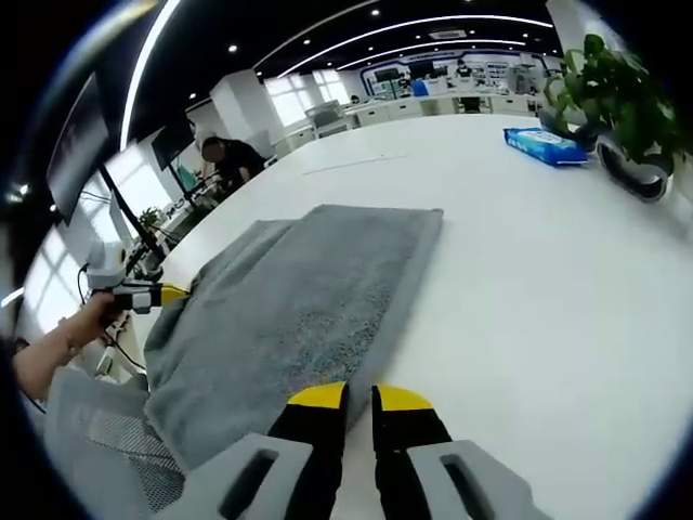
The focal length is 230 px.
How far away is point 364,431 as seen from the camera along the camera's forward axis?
0.363 feet

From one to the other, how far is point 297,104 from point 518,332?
5809 millimetres

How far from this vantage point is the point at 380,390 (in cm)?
9.5

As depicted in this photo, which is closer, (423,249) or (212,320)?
(423,249)

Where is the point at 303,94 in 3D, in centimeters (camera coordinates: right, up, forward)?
(-125.7, 432.5, 412.4)

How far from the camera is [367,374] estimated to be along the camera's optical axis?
0.414ft

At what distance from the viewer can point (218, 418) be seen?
4.72 inches

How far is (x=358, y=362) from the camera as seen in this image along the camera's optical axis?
131mm

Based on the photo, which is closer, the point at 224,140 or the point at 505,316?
the point at 505,316

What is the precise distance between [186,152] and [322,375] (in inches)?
160.10

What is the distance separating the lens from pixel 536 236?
16.7 cm

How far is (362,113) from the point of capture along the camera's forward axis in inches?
88.24

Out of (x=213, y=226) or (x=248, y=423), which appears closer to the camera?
(x=248, y=423)

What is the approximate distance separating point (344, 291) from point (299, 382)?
0.078 metres

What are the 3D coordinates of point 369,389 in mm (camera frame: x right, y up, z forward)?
(8, -67, 121)

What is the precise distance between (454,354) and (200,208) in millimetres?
2179

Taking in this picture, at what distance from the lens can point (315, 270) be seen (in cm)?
20.8
